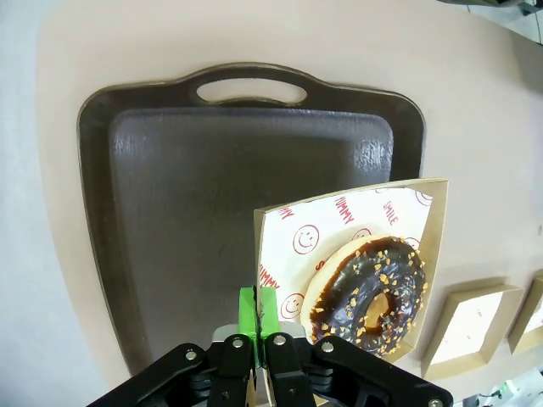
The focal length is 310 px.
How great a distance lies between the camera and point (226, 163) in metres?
0.26

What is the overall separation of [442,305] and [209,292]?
0.922ft

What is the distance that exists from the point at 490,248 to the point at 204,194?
0.34 m

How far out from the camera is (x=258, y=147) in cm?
25.2

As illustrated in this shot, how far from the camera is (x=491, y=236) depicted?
302 mm

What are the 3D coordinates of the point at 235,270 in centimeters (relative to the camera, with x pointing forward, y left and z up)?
(28.8, 2.9, -5.7)

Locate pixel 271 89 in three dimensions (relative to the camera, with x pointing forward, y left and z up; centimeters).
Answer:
(23.7, -0.5, 9.8)

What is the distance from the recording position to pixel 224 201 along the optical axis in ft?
0.87

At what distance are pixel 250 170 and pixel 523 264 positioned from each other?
40.0cm

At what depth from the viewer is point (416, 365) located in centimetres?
36.3

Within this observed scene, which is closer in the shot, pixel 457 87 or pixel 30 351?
pixel 457 87

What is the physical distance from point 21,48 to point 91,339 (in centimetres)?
34.2

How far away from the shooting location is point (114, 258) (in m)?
0.27

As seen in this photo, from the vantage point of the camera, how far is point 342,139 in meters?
0.25

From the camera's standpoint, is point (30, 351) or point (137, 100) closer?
point (137, 100)

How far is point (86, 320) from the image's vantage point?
12.04 inches

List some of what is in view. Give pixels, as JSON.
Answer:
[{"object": "cardboard box", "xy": [435, 245]}]

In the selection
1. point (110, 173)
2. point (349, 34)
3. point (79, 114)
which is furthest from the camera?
point (110, 173)
